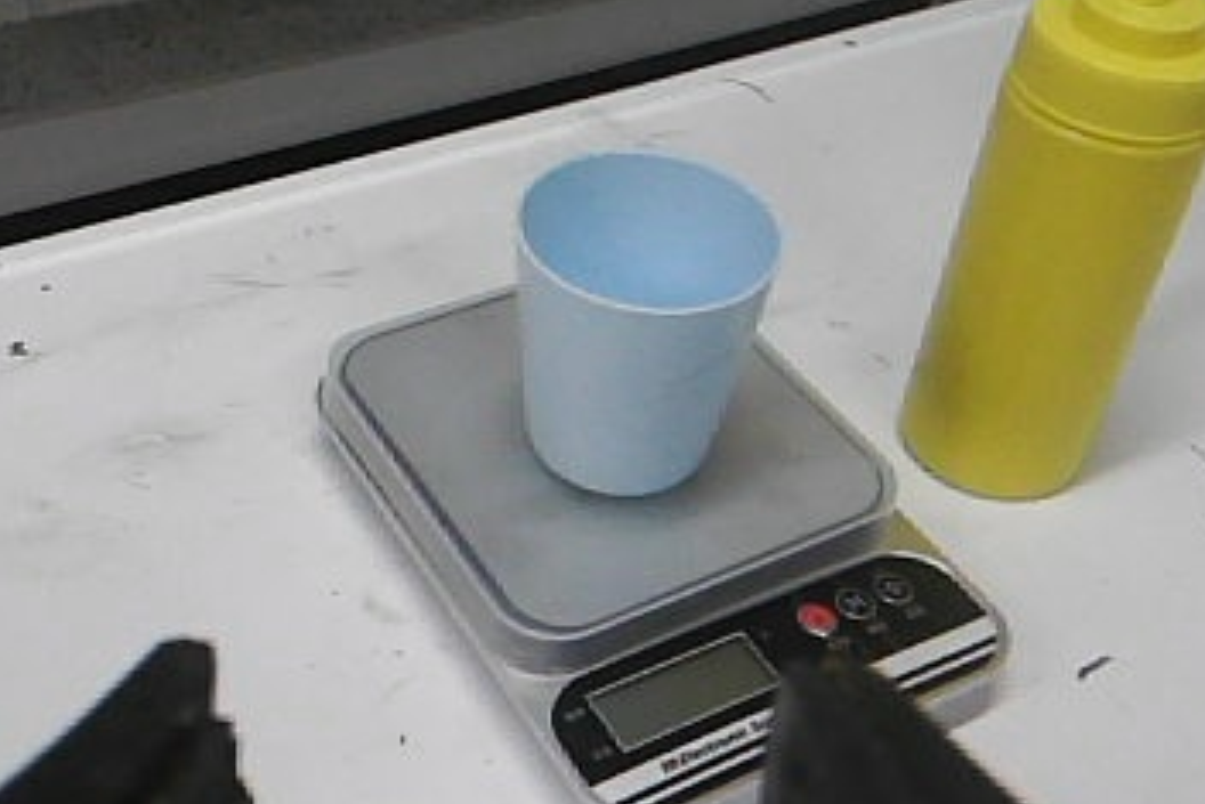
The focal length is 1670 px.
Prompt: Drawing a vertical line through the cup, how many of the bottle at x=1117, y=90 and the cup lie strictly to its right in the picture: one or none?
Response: One

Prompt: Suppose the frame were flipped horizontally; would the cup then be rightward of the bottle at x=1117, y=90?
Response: Yes

